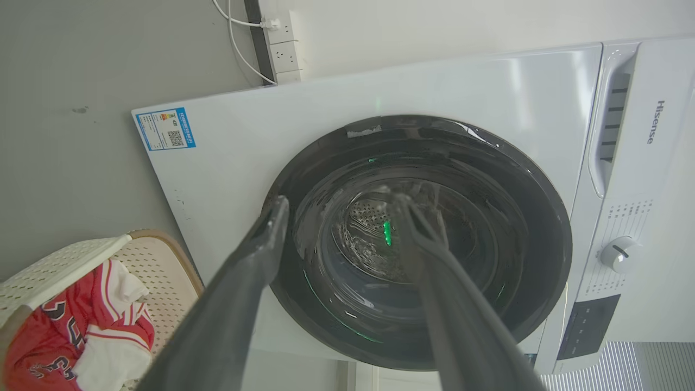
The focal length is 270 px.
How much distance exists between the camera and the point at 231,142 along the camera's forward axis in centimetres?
44.6

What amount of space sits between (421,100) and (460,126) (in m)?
0.061

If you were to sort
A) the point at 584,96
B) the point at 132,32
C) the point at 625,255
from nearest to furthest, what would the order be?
the point at 584,96 < the point at 625,255 < the point at 132,32

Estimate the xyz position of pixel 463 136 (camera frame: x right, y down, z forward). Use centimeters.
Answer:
(14.8, -6.4, 33.7)

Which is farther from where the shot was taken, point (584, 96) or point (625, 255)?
point (625, 255)

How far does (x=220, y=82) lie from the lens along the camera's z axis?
774mm

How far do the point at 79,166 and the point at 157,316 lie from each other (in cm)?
29.2

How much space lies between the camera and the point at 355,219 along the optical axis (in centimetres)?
50.2

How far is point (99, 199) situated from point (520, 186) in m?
0.658

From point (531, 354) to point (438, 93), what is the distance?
0.550 metres

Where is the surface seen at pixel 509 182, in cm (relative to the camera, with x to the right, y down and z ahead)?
(21.8, -0.6, 35.5)

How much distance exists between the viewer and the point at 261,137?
0.429 metres

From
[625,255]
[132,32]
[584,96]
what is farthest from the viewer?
[132,32]

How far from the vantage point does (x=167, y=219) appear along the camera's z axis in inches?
22.02

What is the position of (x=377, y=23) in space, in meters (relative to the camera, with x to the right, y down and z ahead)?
(0.105, -0.548, 0.884)

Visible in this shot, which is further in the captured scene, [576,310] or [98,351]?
[576,310]

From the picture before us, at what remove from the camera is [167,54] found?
0.595m

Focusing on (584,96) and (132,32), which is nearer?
(584,96)

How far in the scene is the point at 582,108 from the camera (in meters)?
0.324

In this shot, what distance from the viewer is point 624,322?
0.474 m

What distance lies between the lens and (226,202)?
0.503m

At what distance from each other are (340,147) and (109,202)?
1.385 feet

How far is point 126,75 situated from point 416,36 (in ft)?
2.663
